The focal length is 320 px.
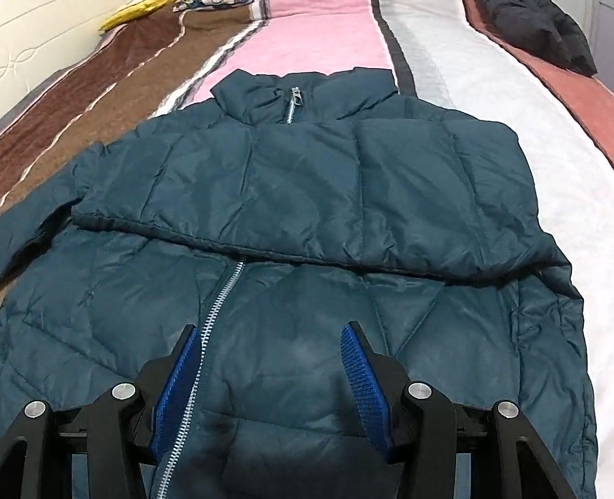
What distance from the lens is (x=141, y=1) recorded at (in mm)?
899

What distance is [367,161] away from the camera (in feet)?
0.79

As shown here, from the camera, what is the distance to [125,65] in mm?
780

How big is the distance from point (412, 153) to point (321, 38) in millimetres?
565

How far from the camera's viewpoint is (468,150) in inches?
9.60

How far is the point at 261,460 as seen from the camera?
147mm

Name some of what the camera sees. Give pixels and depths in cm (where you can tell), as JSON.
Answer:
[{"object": "dark teal quilted puffer jacket", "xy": [275, 254], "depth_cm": 21.8}, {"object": "silver zipper", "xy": [218, 306], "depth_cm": 20.5}, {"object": "black coat", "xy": [530, 21]}]

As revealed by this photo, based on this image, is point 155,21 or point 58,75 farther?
point 155,21

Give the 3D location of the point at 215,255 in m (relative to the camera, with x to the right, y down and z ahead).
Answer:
(-0.069, 0.004, 0.234)

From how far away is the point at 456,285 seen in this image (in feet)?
0.67

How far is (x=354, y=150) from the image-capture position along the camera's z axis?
250 millimetres

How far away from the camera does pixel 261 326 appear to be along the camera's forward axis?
19.6cm

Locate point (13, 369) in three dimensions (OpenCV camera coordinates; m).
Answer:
(-0.253, 0.106, 0.172)

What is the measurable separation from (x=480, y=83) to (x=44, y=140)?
0.91 m

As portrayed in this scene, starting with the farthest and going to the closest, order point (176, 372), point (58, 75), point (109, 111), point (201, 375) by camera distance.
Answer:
point (58, 75), point (109, 111), point (201, 375), point (176, 372)

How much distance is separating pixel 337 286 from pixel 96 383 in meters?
0.18

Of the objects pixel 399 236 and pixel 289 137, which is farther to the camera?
pixel 289 137

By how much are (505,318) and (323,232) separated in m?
0.14
